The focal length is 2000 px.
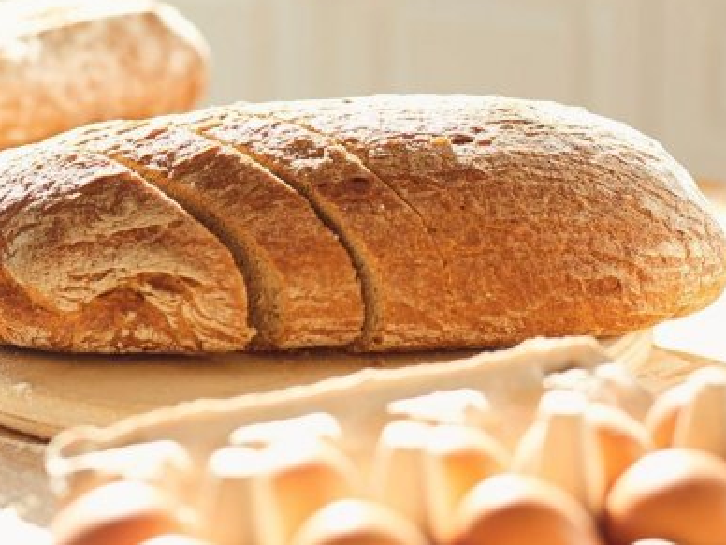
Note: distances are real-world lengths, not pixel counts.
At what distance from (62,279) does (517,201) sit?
237 millimetres

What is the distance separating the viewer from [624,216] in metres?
1.04

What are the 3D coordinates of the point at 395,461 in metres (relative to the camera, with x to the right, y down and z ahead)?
(0.01, 0.06, 0.64)

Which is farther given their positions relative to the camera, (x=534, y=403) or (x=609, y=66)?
(x=609, y=66)

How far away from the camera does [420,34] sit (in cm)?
295

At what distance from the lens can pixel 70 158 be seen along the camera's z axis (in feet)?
3.49

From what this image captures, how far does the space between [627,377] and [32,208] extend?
41 cm

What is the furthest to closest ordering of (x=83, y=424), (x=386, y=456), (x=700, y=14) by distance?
(x=700, y=14) → (x=83, y=424) → (x=386, y=456)

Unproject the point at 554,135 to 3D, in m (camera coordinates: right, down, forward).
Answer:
(0.10, -0.07, 1.08)

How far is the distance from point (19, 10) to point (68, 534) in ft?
3.55

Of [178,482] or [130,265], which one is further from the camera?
[130,265]

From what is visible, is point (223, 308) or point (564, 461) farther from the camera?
point (223, 308)

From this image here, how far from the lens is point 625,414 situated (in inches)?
27.6

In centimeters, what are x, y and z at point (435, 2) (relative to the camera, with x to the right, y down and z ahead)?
(11, -40, 293)

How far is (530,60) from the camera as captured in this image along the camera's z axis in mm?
2874

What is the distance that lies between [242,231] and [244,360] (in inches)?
2.7

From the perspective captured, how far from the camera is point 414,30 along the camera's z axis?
296 centimetres

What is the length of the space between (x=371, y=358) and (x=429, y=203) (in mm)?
87

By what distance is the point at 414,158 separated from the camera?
1.04 metres

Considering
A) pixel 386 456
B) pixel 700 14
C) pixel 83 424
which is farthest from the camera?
pixel 700 14

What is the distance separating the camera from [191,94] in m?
1.66

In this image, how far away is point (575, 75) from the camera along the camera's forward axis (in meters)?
2.86
